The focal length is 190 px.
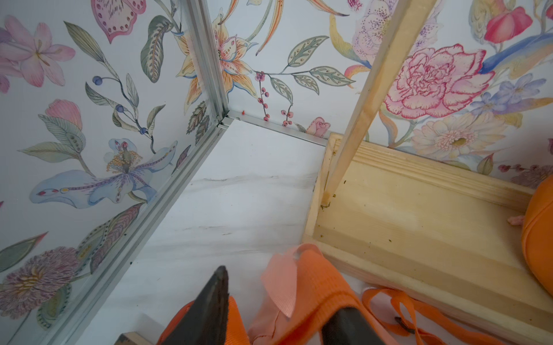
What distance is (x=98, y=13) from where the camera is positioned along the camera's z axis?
0.252 meters

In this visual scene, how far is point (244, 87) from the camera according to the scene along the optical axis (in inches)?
19.05

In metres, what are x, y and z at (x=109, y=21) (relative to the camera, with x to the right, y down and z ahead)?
(-0.225, -0.188, 0.265)

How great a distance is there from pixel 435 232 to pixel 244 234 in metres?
0.341

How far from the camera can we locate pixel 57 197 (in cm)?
27.3

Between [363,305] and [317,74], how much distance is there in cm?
38.3

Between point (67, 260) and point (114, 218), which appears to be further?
point (114, 218)

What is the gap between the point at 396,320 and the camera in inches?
10.70

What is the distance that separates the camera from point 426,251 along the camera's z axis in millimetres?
328

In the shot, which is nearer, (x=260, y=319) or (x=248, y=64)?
(x=260, y=319)

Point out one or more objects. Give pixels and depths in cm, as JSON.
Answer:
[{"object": "orange strap", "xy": [317, 286], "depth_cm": 7.2}]

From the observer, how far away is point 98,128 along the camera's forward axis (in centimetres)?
29.3

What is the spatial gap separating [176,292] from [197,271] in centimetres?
3.7

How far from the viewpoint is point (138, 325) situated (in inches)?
10.73

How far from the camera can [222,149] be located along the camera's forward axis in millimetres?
449

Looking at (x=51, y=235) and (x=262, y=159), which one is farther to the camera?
(x=262, y=159)

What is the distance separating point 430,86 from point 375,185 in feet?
0.620

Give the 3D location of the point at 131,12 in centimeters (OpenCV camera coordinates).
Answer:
(-21.0, -21.6, 28.6)
